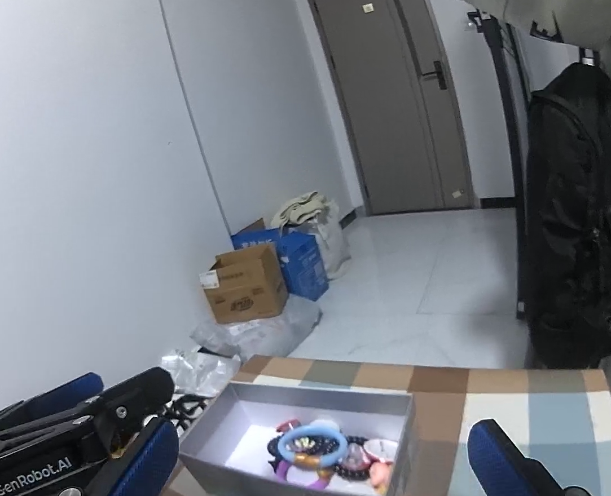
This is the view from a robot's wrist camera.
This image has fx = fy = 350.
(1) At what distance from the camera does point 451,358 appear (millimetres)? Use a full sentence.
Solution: The camera sees point 451,358 at a depth of 934 mm.
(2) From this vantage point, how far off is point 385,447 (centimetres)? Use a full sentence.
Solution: The estimated depth of point 385,447 from the camera is 25.0 cm.
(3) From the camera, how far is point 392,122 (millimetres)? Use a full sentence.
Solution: The distance between the lens and point 392,122 is 2324 mm.
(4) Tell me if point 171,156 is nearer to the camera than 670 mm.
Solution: Nope.
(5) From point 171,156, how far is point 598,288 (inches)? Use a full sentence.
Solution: A straight line from point 171,156 to point 598,288 would be 52.0 in long.
